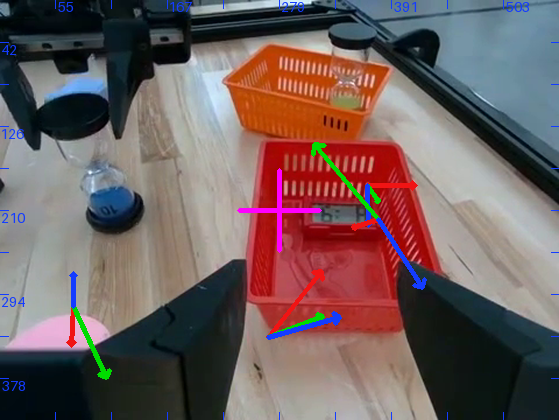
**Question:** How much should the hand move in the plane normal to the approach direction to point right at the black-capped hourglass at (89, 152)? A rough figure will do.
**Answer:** left 0.15 m, up 0.00 m

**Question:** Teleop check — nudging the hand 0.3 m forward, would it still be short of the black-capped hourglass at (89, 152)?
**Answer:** nope

